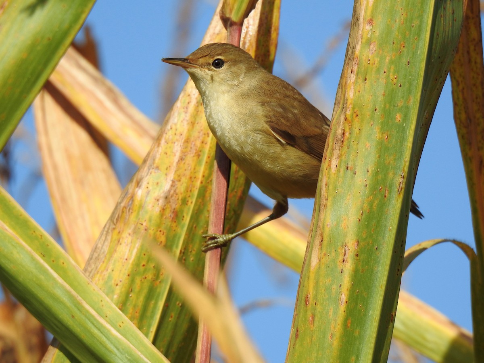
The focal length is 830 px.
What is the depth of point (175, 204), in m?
0.29
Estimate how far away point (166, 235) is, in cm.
28.3
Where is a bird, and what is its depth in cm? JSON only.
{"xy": [259, 126], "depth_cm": 32.9}
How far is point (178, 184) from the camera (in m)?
0.29
